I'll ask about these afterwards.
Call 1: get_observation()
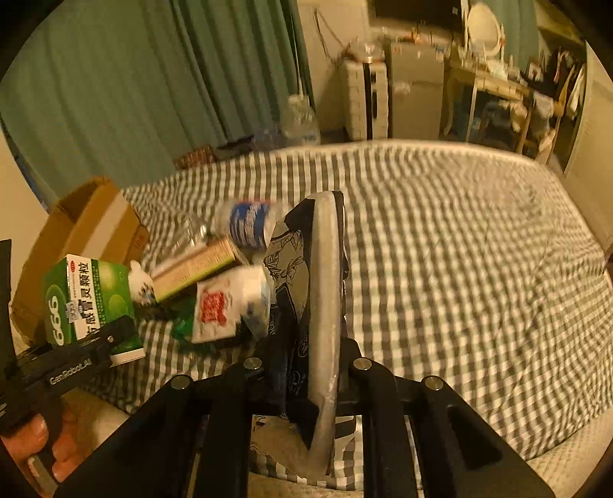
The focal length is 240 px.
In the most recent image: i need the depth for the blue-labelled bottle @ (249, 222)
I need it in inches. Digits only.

10.4

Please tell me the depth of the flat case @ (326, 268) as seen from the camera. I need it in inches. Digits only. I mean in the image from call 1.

3.2

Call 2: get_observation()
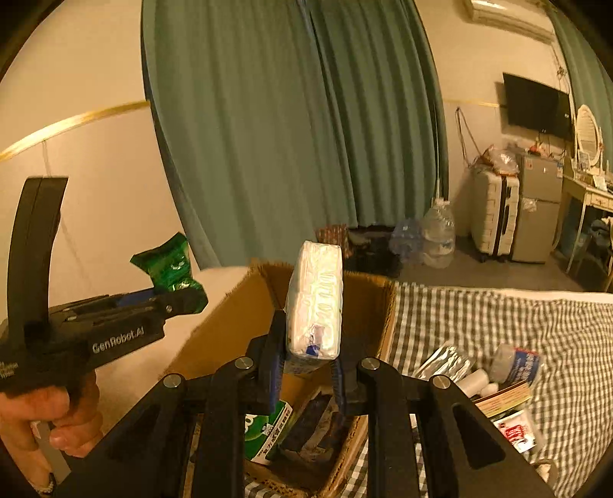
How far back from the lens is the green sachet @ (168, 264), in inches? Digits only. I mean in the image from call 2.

6.9

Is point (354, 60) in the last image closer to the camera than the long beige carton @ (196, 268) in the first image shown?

No.

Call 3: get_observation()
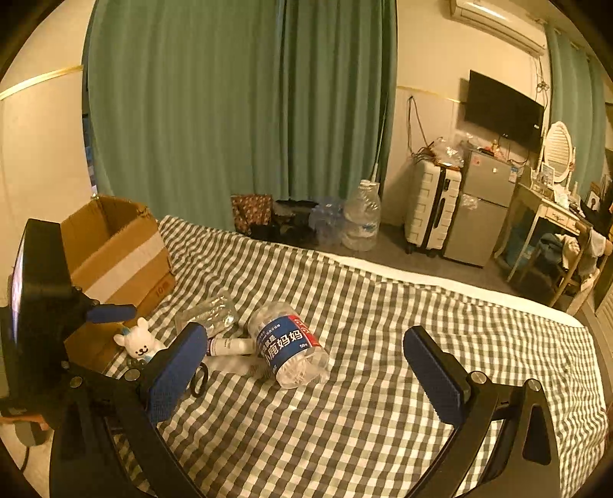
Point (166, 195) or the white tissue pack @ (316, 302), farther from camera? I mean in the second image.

point (166, 195)

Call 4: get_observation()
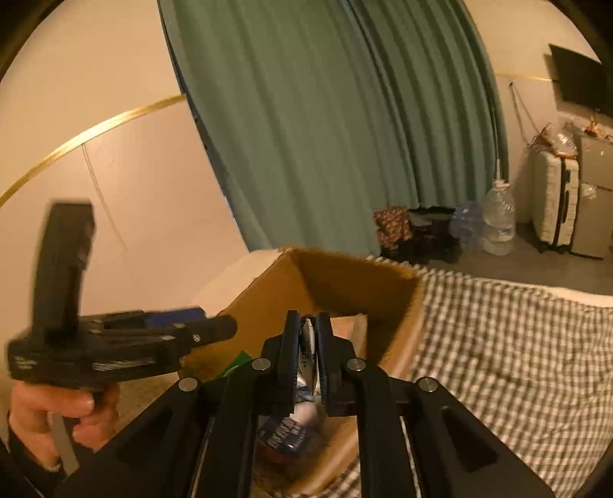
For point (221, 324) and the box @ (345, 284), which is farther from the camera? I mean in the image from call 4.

box @ (345, 284)

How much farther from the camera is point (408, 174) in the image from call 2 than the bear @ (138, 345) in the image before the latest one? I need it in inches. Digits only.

58.3

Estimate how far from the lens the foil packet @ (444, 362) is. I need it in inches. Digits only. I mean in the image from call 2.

11.3

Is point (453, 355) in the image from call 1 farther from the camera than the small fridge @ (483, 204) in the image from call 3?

No.

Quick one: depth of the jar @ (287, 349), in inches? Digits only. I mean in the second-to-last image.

8.4

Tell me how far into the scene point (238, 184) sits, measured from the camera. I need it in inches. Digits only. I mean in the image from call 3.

60.0

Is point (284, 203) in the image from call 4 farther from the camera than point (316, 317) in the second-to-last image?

Yes.

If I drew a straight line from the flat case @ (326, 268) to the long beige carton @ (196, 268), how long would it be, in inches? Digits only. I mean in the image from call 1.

7.5

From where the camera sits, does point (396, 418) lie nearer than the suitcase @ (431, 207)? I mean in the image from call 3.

Yes.

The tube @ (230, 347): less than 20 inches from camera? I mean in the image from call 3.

Yes.

